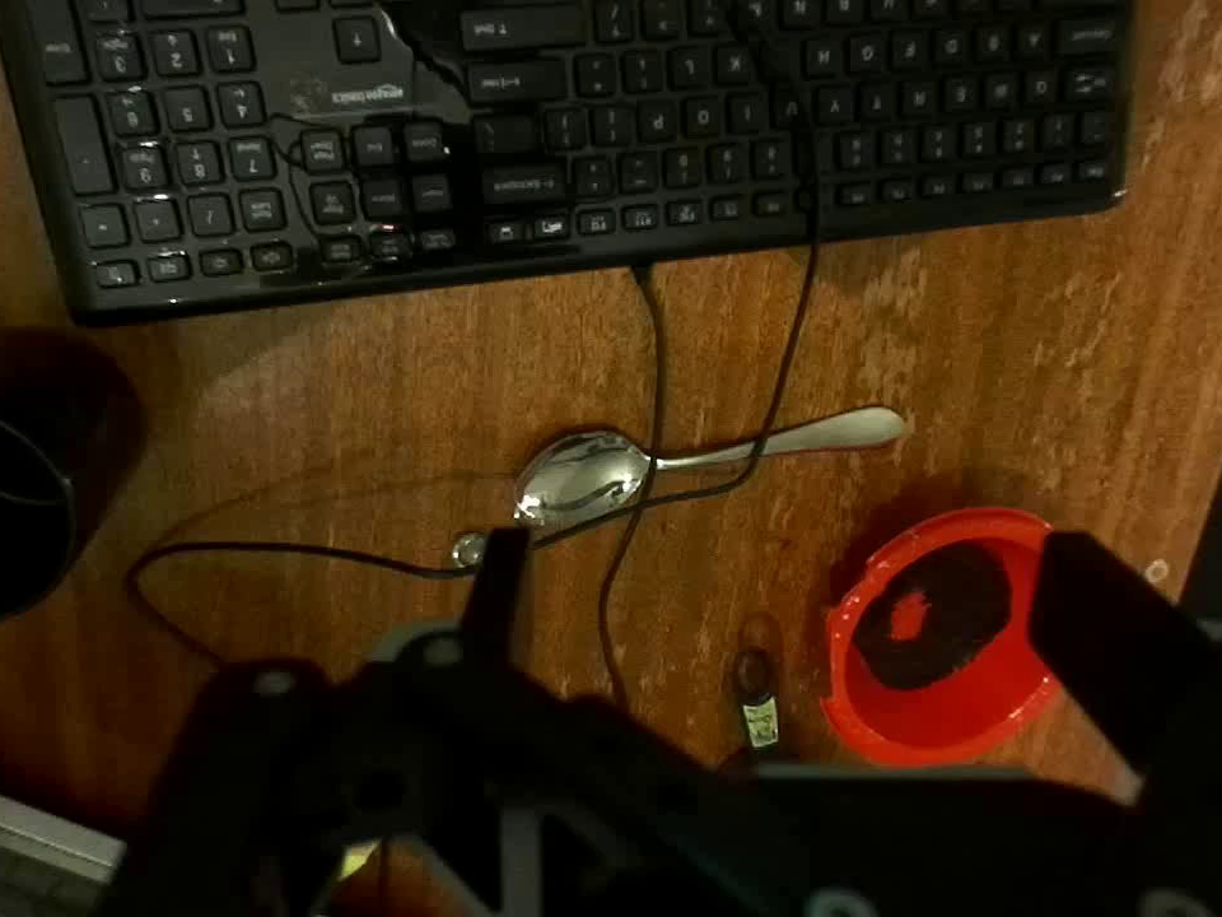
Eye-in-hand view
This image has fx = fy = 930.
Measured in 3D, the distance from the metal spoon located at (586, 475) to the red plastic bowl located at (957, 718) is ten inches.
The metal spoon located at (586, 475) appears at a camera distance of seventeen inches.
